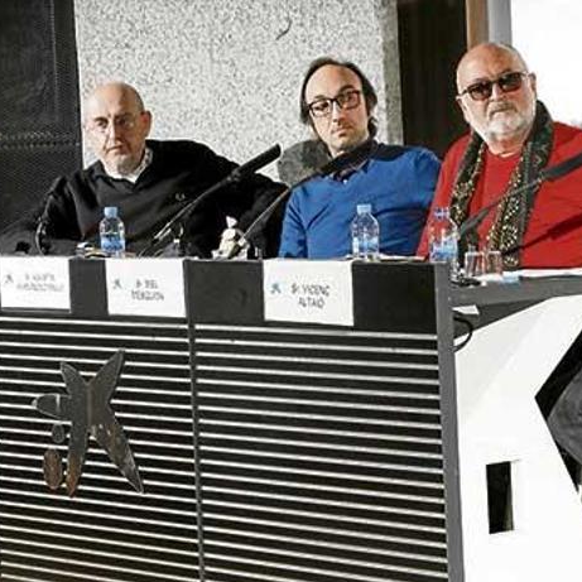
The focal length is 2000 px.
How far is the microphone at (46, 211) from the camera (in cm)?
598.8
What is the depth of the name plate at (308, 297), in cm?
414.5
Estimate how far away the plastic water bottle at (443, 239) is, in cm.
424.2
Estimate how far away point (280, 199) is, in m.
4.95
